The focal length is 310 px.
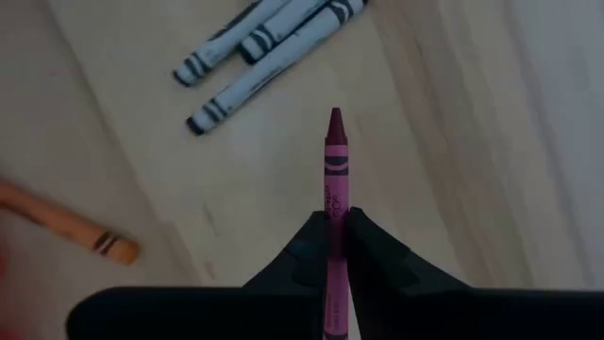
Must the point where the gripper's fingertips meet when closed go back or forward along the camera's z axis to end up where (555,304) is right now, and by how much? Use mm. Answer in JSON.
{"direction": "back", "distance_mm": 74}

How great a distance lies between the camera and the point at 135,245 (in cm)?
13.1

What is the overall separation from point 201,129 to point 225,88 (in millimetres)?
19

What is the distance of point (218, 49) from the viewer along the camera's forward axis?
11.9cm

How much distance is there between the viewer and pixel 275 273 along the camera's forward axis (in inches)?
2.49

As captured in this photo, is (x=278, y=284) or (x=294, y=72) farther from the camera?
(x=294, y=72)

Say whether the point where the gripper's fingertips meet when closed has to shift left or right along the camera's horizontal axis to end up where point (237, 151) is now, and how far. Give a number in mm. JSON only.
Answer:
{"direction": "left", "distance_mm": 39}

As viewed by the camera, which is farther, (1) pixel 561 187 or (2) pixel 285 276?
(1) pixel 561 187

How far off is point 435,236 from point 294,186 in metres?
0.063

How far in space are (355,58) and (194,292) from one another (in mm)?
107

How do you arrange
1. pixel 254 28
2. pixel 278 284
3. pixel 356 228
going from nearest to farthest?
pixel 278 284 → pixel 356 228 → pixel 254 28

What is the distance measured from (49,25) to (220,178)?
91 mm

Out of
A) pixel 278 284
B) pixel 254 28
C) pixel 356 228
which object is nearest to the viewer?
pixel 278 284

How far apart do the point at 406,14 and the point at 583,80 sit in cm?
7.4

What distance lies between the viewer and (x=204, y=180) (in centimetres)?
12.8

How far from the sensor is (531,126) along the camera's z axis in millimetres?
121

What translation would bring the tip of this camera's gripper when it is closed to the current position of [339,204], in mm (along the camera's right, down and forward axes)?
(0, -8, -12)

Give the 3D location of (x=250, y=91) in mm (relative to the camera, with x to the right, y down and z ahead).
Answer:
(-22, -31, 121)

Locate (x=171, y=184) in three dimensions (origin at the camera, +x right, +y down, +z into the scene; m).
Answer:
(-0.057, 0.006, 0.129)

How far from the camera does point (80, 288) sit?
0.137m

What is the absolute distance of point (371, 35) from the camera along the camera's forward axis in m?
0.118

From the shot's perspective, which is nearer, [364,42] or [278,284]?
[278,284]

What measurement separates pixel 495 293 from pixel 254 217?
10.4 cm

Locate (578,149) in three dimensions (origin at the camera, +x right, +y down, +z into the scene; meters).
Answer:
(0.109, -0.009, 0.122)

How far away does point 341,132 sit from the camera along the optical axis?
97mm

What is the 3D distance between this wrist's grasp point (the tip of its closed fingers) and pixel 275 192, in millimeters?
31

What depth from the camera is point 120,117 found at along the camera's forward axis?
0.412ft
